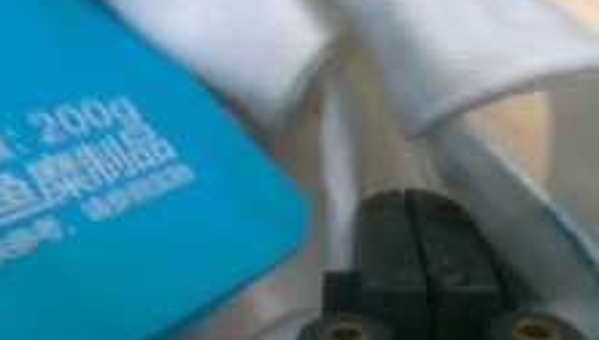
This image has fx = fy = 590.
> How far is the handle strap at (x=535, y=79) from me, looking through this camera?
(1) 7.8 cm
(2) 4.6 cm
1
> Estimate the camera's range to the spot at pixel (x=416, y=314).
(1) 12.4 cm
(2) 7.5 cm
2
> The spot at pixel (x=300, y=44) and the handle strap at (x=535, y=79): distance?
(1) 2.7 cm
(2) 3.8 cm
2
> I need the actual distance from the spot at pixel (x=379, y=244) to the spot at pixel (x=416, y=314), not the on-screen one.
1.5 cm
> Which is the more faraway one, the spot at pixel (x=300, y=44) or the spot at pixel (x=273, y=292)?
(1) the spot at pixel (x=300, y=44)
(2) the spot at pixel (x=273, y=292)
2
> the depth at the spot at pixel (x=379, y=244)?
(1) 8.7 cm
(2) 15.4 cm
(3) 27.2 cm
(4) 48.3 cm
1
